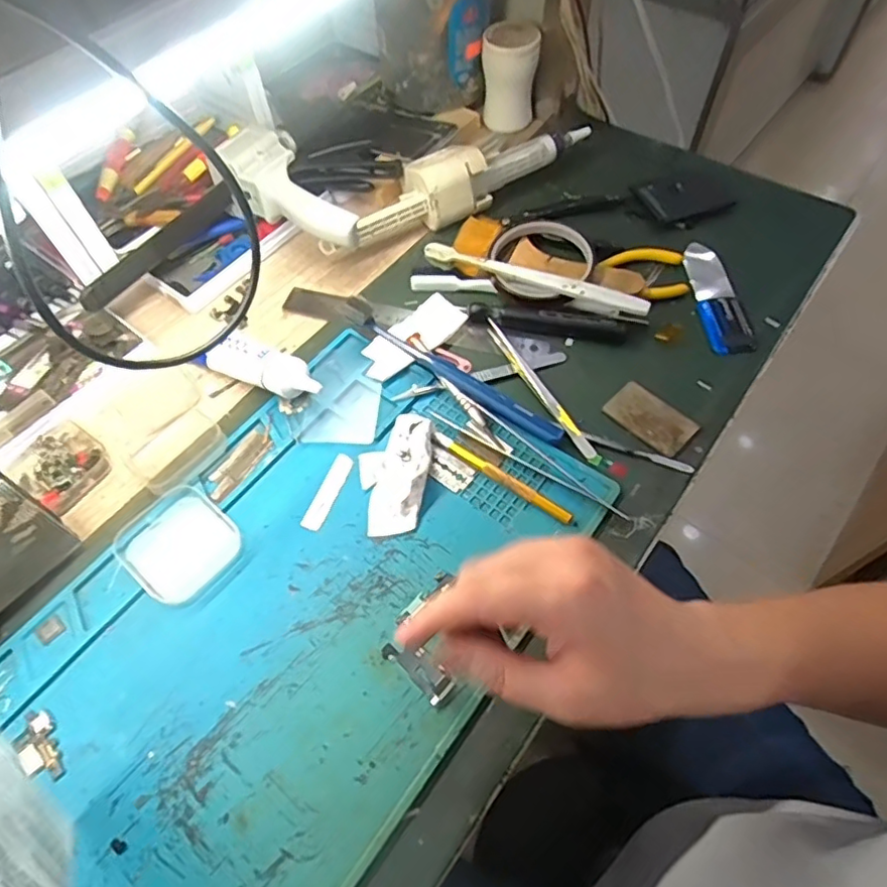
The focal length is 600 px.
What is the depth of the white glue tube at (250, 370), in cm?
45.8
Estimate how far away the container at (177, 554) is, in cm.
39.3
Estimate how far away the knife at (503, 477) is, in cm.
41.2
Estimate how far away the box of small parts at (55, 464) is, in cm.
43.4
